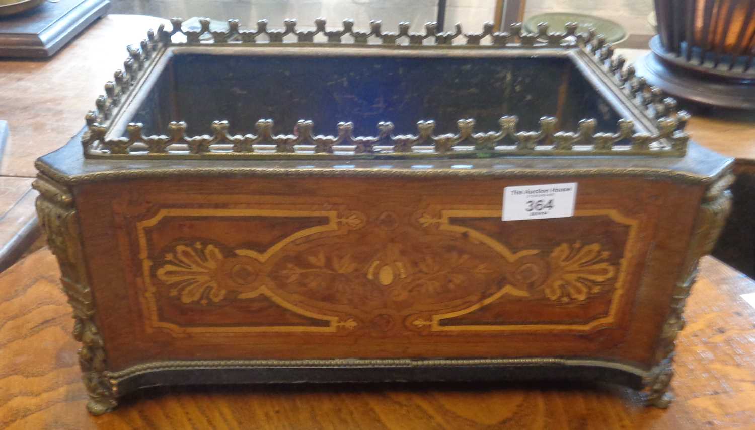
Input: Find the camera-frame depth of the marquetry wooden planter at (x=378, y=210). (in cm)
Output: 49.8 cm
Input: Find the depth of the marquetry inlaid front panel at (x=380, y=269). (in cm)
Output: 51.7 cm
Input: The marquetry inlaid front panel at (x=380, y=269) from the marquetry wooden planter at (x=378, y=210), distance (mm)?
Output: 35 mm
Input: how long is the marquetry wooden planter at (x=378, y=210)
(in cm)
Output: 35.5 cm
